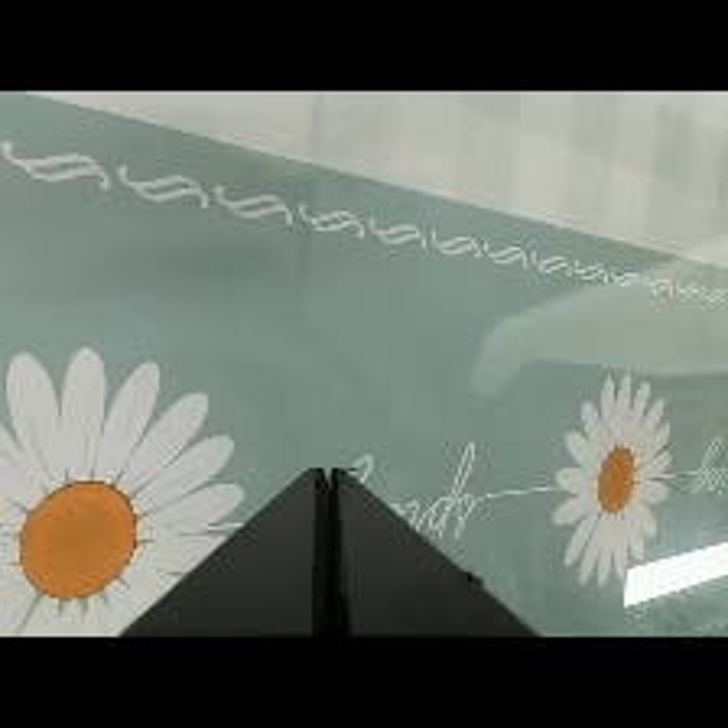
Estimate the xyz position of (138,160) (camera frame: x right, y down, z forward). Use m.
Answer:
(-0.063, -0.068, 0.245)

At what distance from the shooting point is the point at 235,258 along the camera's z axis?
0.891 ft

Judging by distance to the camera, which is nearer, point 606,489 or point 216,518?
point 216,518

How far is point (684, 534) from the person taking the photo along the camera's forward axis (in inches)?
20.02

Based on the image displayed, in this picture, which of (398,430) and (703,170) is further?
(703,170)

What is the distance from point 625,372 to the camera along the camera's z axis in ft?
1.450

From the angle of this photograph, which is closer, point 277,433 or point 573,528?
point 277,433

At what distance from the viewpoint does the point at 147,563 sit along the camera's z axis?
261 millimetres

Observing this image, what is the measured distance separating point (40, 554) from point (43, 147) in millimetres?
121

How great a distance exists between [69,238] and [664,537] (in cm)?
41.1

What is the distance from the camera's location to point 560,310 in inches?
15.57

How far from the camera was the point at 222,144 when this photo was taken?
10.37 inches

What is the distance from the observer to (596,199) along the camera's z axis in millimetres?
405

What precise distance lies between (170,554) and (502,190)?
0.712ft

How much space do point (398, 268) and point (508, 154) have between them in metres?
0.086

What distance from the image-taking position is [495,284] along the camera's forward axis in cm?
36.1

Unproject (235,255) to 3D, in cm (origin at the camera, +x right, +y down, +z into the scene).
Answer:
(-3.6, -4.2, 27.1)

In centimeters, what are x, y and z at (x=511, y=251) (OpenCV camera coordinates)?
(8.1, -5.9, 36.6)

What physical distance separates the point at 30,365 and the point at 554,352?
26.0cm

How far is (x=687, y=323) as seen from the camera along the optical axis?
48.2 centimetres

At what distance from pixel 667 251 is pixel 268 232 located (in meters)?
0.283
